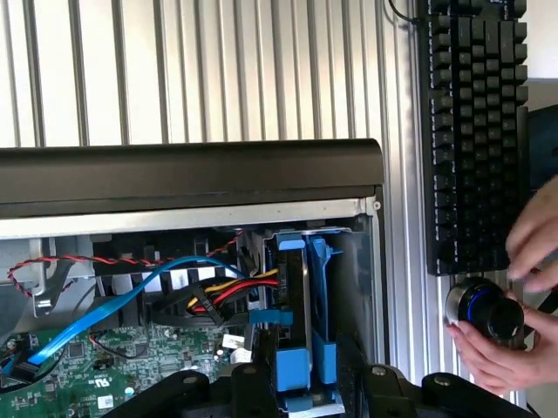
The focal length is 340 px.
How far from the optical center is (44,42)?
329 millimetres

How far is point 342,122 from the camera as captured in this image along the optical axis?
38.5cm

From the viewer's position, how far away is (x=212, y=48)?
1.172 feet

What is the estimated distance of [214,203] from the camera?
0.194m

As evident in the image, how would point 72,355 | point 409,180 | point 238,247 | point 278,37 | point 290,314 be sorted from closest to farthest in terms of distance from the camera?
point 290,314 < point 238,247 < point 72,355 < point 278,37 < point 409,180

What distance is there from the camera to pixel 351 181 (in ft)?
0.675

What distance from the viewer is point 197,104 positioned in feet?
1.168

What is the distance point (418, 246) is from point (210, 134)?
0.886 feet

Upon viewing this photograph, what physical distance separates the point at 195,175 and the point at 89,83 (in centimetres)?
23.1

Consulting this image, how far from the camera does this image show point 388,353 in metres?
0.216

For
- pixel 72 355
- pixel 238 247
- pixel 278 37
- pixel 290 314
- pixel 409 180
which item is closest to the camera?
pixel 290 314

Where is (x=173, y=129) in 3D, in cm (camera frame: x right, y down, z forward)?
(-10.8, -8.6, 35.2)

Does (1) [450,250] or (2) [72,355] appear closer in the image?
(2) [72,355]

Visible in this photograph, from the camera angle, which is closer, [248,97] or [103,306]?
[103,306]

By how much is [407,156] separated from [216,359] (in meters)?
0.307

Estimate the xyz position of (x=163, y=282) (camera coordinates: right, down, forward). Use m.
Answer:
(-0.087, 0.052, 0.258)

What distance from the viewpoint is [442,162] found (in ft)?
1.228

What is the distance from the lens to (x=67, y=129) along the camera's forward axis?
0.335 metres

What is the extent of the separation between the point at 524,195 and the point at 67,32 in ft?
1.698

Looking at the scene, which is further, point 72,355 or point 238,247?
point 72,355

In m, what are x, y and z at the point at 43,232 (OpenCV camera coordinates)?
(-0.123, 0.010, 0.178)

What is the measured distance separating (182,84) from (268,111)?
9.2 cm
